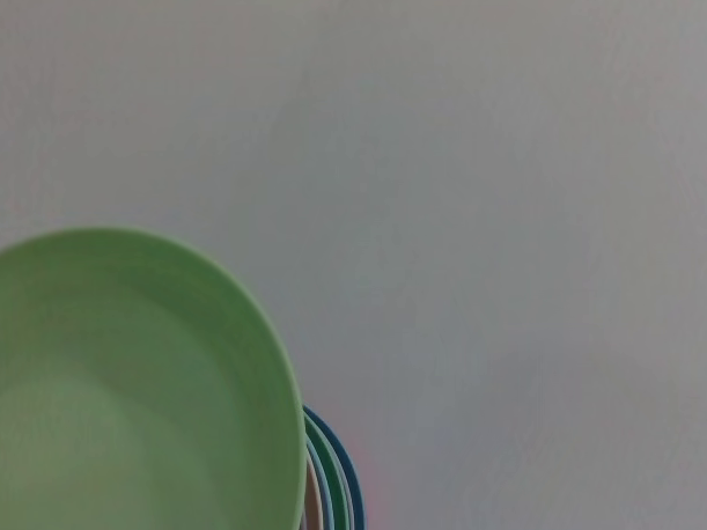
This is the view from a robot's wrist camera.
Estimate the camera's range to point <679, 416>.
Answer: Roughly 0.471 m from the viewpoint.
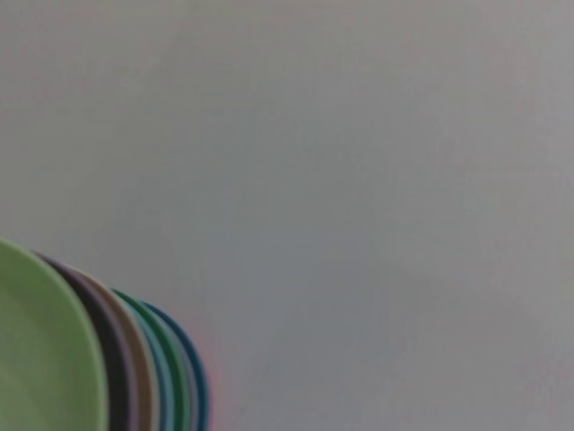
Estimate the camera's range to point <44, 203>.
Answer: Roughly 0.535 m from the viewpoint.
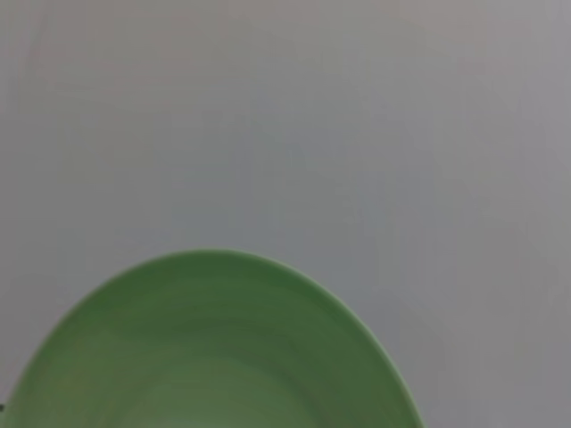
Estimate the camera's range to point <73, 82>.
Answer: Roughly 0.605 m from the viewpoint.
